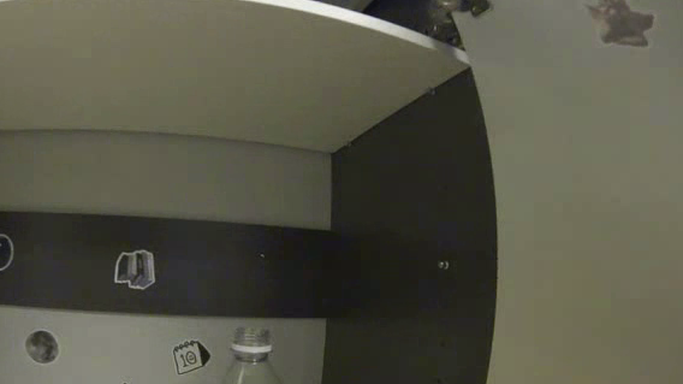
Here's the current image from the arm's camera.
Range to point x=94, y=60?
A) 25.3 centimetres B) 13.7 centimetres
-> A)
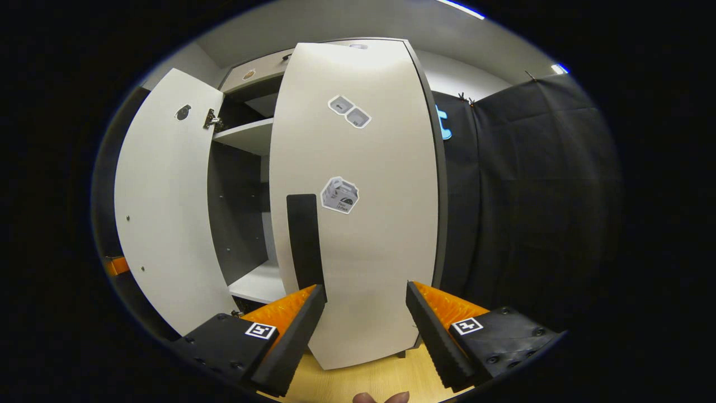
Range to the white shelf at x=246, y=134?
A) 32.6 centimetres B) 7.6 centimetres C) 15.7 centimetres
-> A)
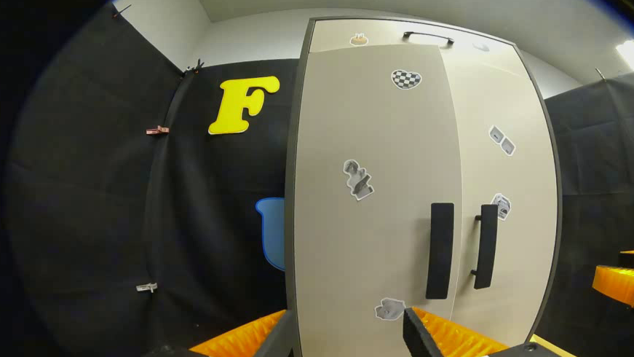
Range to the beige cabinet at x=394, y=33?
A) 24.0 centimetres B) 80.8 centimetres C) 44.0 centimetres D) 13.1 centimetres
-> C)
